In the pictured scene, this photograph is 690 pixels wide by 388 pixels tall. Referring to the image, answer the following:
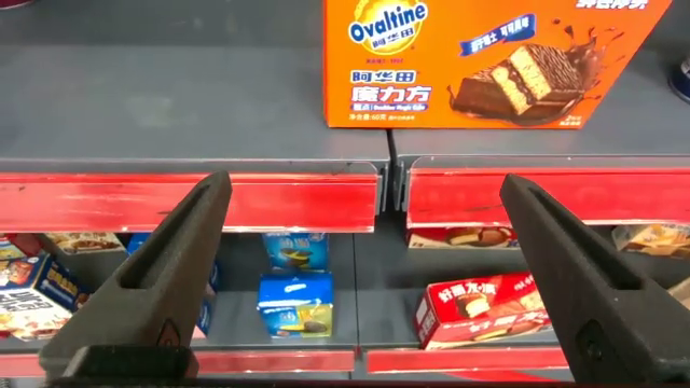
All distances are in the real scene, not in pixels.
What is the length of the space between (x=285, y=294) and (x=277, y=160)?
28.0 cm

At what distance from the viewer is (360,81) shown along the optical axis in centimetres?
20.9

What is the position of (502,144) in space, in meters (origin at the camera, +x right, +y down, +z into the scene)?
(0.105, -0.032, 0.228)

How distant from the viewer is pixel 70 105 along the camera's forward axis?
0.258 meters

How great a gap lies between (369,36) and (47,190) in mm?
217

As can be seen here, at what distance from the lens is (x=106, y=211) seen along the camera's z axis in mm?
227

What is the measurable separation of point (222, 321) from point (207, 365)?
0.067 m

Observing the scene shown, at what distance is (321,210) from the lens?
228mm

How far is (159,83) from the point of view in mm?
272

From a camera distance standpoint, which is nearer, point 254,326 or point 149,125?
point 149,125

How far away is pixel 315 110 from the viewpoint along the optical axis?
25.0cm

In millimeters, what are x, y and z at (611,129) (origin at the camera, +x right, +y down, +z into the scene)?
(184, -43, 237)

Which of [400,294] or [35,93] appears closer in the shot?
[35,93]

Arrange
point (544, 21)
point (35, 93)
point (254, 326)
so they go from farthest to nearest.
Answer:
1. point (254, 326)
2. point (35, 93)
3. point (544, 21)

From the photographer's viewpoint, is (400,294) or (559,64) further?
(400,294)

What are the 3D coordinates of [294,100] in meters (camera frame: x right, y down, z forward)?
(-0.034, -0.068, 0.258)

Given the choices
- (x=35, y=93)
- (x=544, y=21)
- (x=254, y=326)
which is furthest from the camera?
(x=254, y=326)

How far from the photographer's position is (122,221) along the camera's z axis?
0.231 meters

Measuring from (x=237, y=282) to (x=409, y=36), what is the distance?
1.673 feet

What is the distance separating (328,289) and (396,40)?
13.44 inches

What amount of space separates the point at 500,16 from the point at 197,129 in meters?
0.196

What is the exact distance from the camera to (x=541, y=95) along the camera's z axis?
0.216 metres

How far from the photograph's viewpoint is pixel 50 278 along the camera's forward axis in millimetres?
458
